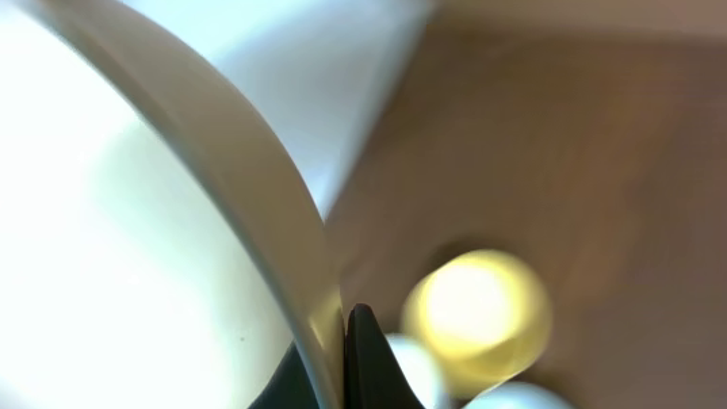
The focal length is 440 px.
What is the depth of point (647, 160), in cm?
40.7
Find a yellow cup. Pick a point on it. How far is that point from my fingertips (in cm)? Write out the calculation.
Where the fingertips would meet: pixel (334, 341), depth ≈ 9.5 cm
Yellow cup: pixel (477, 310), depth ≈ 46.5 cm
Forward = object depth - fingertip depth = 46.5 - 9.5 = 37.0 cm
Right of the fingertips ≈ 15.0 cm
Down from the fingertips ≈ 10.4 cm
Distance = sqrt(forward^2 + right^2 + down^2) = sqrt(37.0^2 + 15.0^2 + 10.4^2) = 41.3 cm
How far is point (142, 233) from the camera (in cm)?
13.5
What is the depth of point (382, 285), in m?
0.555
